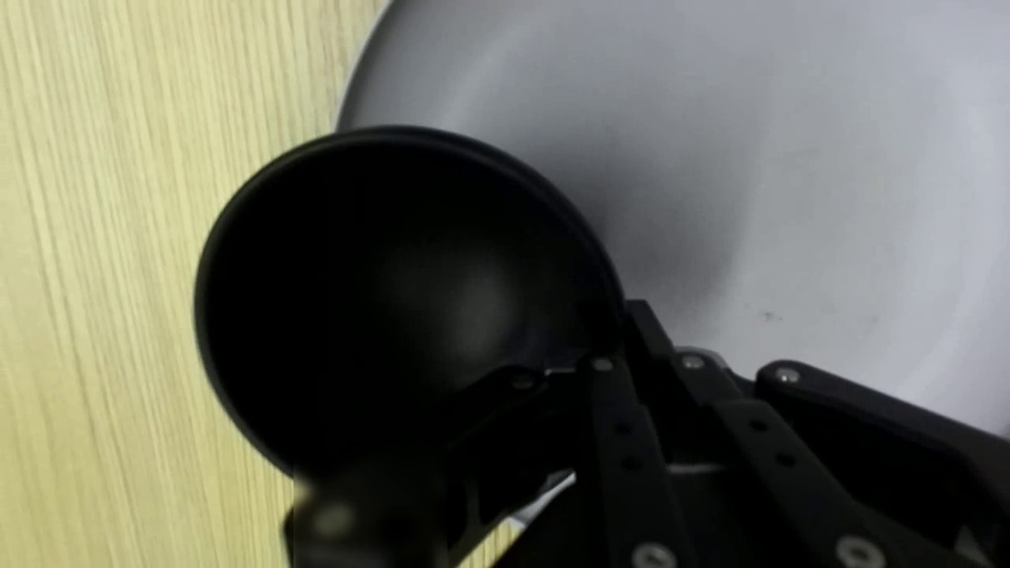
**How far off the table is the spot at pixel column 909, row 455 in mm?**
It's 118 millimeters up.

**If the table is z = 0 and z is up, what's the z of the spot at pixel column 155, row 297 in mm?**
Its height is 0 millimeters.

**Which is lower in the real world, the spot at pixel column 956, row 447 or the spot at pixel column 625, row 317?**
The spot at pixel column 625, row 317 is lower.

